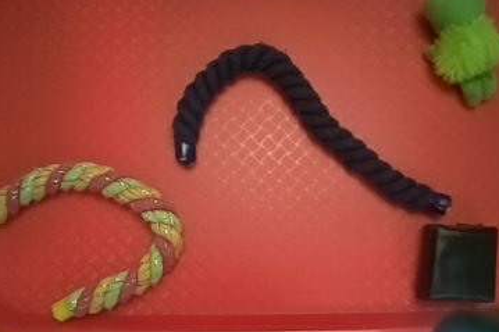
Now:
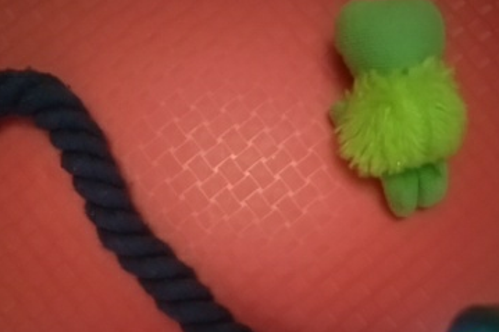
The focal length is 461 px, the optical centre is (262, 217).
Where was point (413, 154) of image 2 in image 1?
[480, 65]
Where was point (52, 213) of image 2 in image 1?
[275, 126]
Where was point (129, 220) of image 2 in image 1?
[324, 118]
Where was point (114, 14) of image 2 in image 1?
[292, 11]
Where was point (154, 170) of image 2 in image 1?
[331, 96]
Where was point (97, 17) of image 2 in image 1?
[282, 13]
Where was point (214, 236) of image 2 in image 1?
[371, 129]
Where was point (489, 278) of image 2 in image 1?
out of view
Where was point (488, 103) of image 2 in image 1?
out of view
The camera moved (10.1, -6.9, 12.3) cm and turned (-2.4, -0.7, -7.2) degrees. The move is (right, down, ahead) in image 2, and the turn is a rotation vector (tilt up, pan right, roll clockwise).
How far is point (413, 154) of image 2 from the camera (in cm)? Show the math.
Match in image 1: (480, 65)
Lens distortion: too large to triangulate
Depth ≈ 15.0 cm
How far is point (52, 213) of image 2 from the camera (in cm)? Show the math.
Match in image 1: (275, 126)
Lens distortion: small
Without the rotation = (275, 126) rotated by (2.4, 0.7, 7.2) degrees = (293, 108)
Parallax in x = 293 − 52 = 241 px
Pixels from centre = 293 − 262 = 31 px
Depth = (focal length × move right − pixels from centre × move ahead) ÷ parallax = (461 × 10.1 − 31 × 12.3) ÷ 241 = (4656.1 − 381.3) ÷ 241 = 4274.8 ÷ 241 = 17.7 cm
